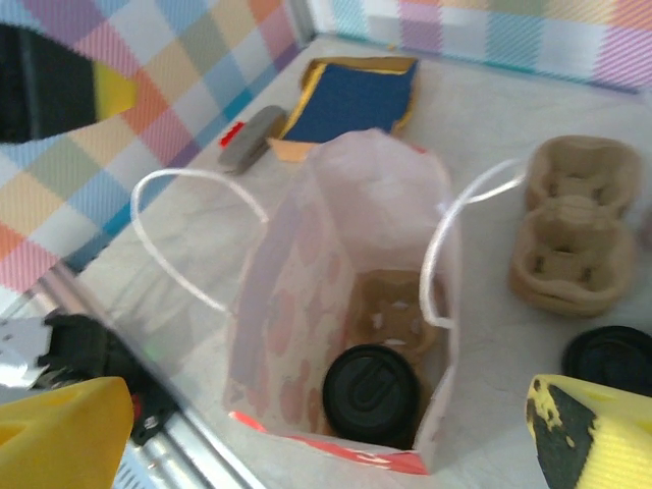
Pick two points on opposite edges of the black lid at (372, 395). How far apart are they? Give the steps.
Real size ≈ 8.4 cm
Edge pixels: (323, 395), (419, 395)
Size in pixels = 419 - 323 = 96 px
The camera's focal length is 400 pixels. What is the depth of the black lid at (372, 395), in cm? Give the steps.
Distance = focal length * real size / size in pixels = 400 * 8.4 / 96 = 35.0 cm
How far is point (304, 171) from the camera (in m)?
0.32
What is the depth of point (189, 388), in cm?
53.5
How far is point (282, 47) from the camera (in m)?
0.93
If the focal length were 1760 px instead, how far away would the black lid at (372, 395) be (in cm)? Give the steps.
Distance = focal length * real size / size in pixels = 1760 * 8.4 / 96 = 154.0 cm
